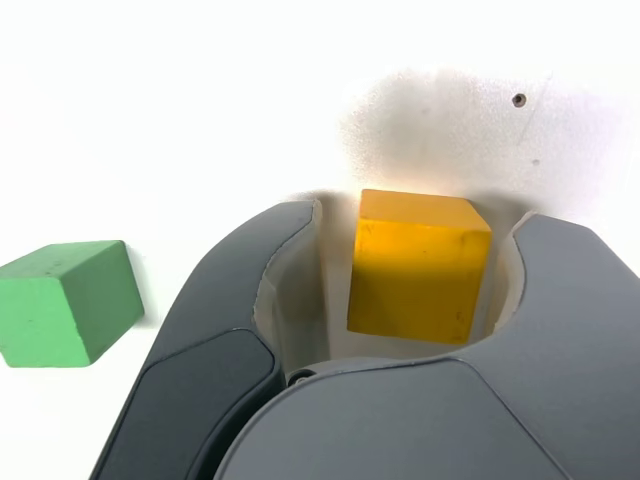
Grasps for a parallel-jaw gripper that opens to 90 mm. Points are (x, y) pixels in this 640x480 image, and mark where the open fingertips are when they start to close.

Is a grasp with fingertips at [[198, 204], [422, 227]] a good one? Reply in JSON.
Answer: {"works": false, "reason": "finger_hits_object"}

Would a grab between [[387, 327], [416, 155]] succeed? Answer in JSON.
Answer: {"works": true}

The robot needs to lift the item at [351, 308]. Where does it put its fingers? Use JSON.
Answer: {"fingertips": [[326, 242], [491, 258]]}

